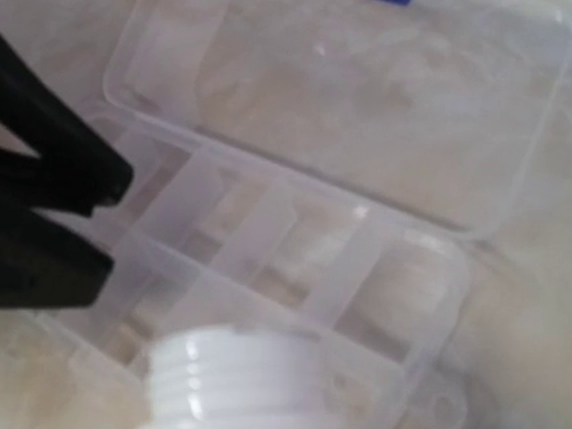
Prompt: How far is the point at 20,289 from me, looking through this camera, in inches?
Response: 5.5 inches

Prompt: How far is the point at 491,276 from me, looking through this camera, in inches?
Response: 6.3 inches

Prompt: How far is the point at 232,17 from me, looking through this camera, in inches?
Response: 9.5 inches

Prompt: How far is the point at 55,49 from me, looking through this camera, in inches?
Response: 10.0 inches

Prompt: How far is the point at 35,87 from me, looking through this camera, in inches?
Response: 5.9 inches

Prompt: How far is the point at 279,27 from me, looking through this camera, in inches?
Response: 9.1 inches

